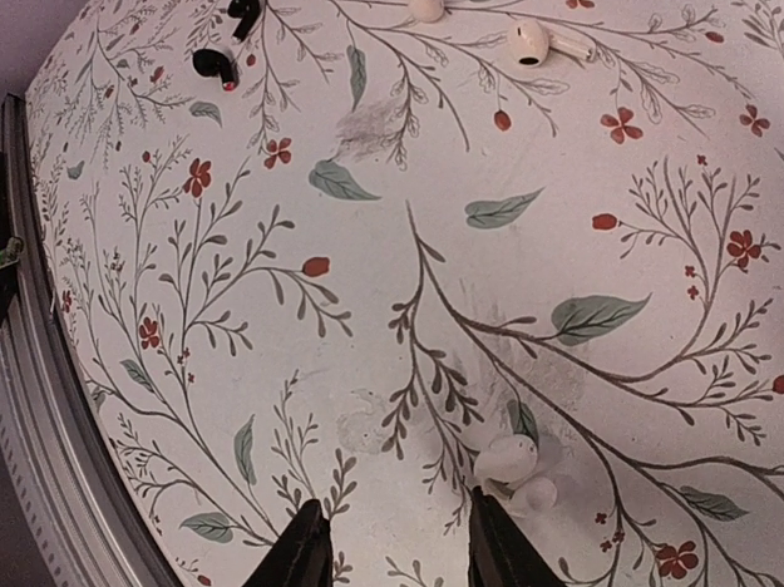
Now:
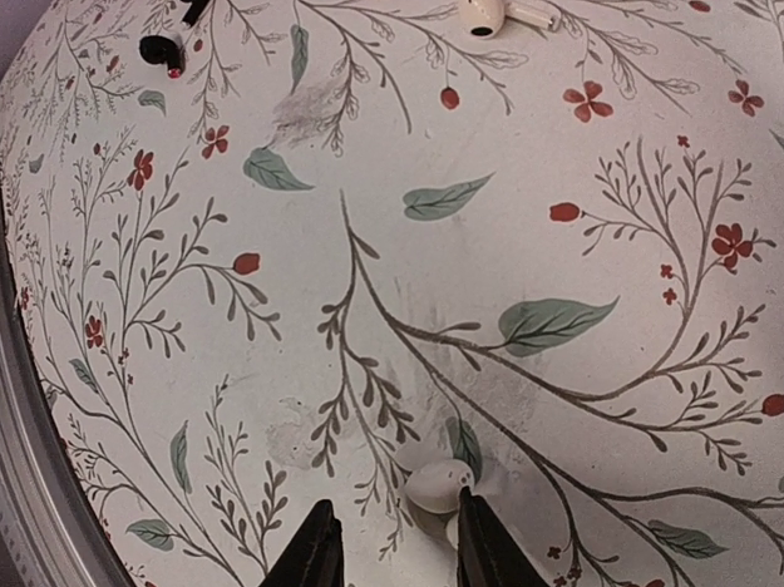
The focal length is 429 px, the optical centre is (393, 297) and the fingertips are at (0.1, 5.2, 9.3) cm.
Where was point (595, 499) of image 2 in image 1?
[635, 468]
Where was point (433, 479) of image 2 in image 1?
[502, 452]
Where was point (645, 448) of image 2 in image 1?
[676, 422]
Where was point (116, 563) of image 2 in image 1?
[160, 561]
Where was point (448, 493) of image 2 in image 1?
[517, 463]
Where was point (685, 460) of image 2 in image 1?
[710, 433]
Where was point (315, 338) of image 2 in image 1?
[386, 333]
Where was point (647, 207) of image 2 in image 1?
[673, 217]
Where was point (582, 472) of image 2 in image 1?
[624, 444]
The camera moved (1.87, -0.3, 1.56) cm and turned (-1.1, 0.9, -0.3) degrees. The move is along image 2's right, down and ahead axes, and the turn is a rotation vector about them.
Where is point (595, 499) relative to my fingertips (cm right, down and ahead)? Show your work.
Match in image 1: (635, 468)
Lens distortion: large, but it has little effect on this depth
Corrected for the turn = (635, 468) rotated by (1.1, -0.9, 0.3) degrees = (624, 458)
Parallax in y = 458 - 499 = -41 px
Pixels from centre = 458 - 297 = 161 px
Depth = (focal length * move down - pixels from centre * move ahead) / parallax = (429 * (-0.3) - 161 * 1.56) / (-41) = (-128.7 - 251.16) / (-41) = -379.86 / (-41) = 9.3 cm
Right of the camera ≈ 5.2 cm
Down from the camera ≈ 5.2 cm
Offset = (right, down, depth) - fingertips = (5.2, 5.2, 9.3) - (0.1, 5.2, 9.3) = (5.1, 0.0, 0.0) cm
If I closed now, would that point be between the fingertips? no
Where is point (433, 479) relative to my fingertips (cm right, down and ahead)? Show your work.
Match in image 1: (502, 452)
Lens distortion: too large to triangulate
Estimated depth ≈ 10.1 cm
Right of the camera ≈ 1.0 cm
Down from the camera ≈ 4.6 cm
Offset = (right, down, depth) - fingertips = (1.0, 4.6, 10.1) - (0.1, 5.2, 9.3) = (0.9, -0.6, 0.8) cm
If I closed now, would that point be between the fingertips? maybe
